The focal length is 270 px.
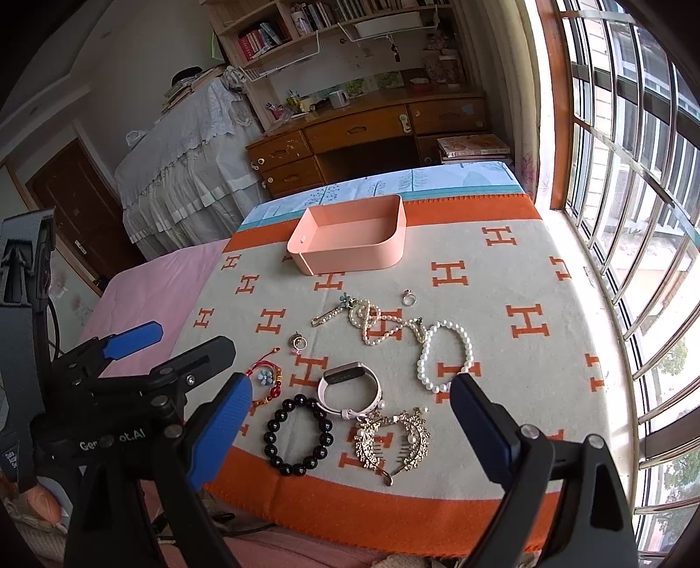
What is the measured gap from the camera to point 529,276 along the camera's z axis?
0.946ft

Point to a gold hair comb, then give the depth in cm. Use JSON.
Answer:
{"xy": [394, 441], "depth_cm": 23.2}

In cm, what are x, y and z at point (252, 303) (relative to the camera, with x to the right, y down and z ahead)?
(-16.6, 0.5, 43.0)

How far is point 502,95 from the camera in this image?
0.643 meters

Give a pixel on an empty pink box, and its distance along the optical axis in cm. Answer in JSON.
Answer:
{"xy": [350, 238], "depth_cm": 44.6}

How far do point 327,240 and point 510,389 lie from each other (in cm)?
37.0

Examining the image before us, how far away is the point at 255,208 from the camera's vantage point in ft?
2.267

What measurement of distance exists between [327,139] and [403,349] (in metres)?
1.150

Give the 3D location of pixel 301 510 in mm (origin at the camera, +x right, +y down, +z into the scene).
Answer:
(-51, 215, 208)

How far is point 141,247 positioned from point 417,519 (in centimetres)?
270.9

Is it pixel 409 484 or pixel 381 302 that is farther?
pixel 381 302

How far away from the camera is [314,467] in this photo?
0.231 m

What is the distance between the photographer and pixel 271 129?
1230 millimetres

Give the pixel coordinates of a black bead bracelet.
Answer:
[299, 435]

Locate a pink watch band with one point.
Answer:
(350, 389)

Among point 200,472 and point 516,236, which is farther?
point 516,236

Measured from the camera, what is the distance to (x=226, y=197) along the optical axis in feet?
4.404

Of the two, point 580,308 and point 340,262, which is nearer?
point 580,308

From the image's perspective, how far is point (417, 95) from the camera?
87.0 centimetres

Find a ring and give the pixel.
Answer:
(409, 298)

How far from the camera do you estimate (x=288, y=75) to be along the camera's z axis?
3.923ft

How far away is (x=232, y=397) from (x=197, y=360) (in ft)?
0.125
